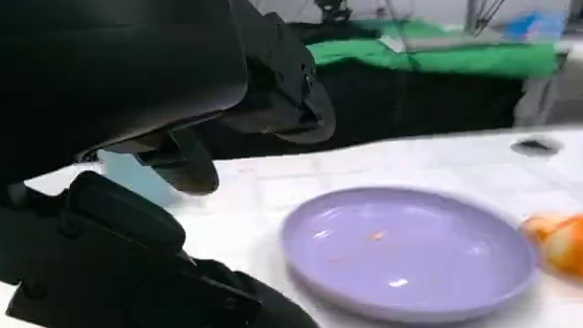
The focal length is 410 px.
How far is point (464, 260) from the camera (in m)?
0.34
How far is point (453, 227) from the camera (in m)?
0.38
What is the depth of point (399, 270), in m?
0.34
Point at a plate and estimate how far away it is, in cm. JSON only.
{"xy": [411, 260], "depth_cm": 34.6}
